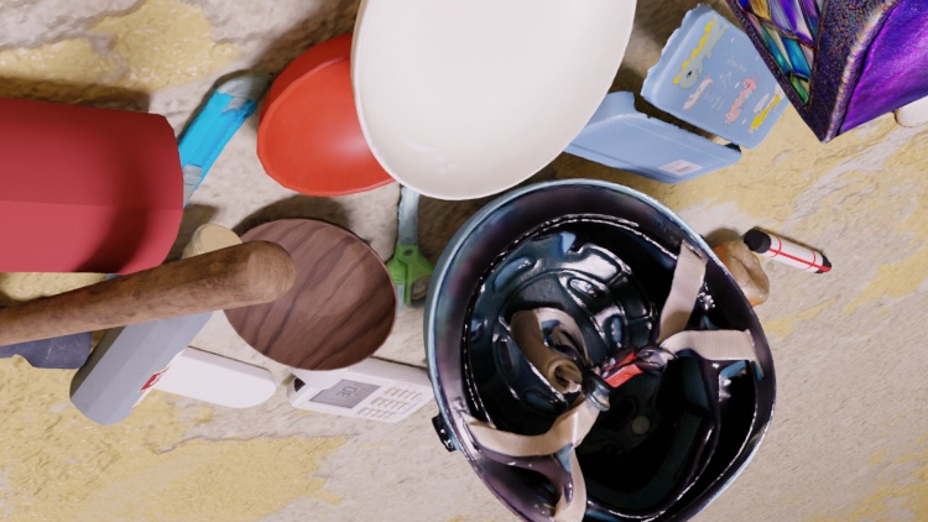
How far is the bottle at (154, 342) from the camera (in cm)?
72.3
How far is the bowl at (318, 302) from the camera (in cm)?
74.9
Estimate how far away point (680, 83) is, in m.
0.70
